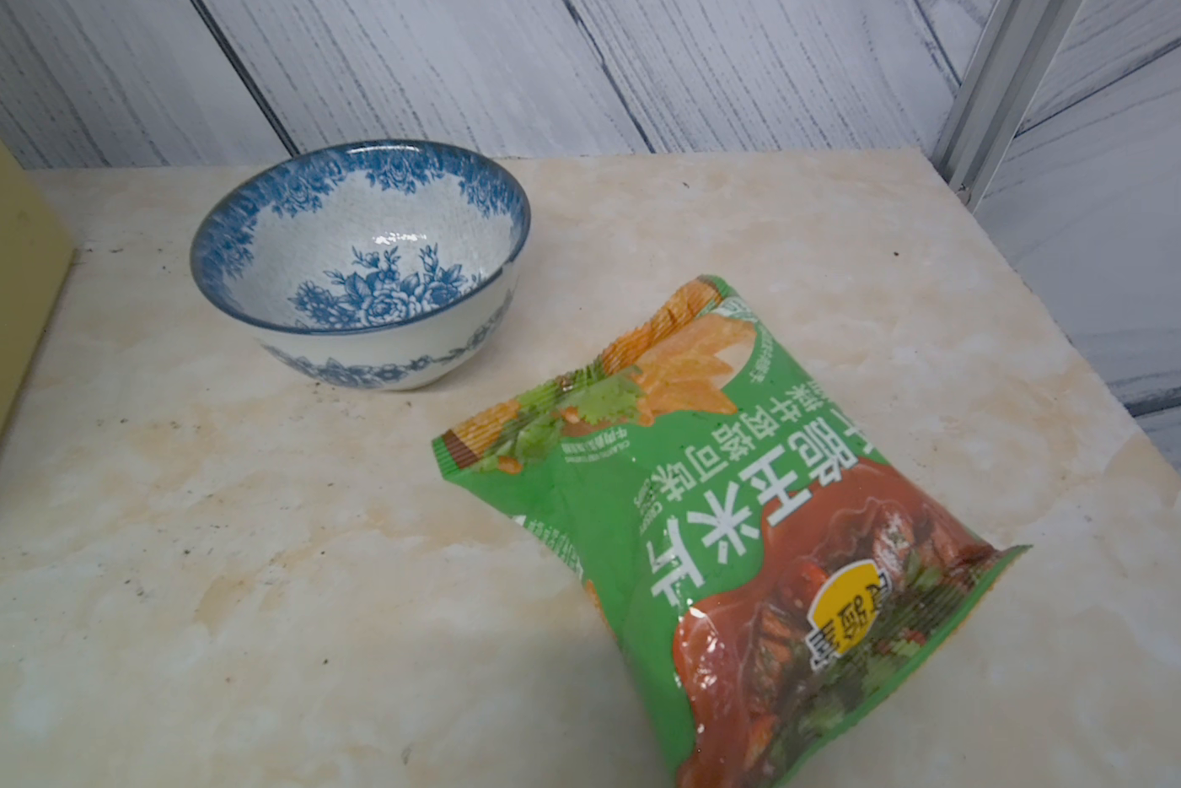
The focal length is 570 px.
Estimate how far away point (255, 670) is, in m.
0.169
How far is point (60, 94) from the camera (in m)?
0.323
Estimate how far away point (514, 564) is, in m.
0.189
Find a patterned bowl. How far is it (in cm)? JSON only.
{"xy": [359, 250], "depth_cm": 24.9}
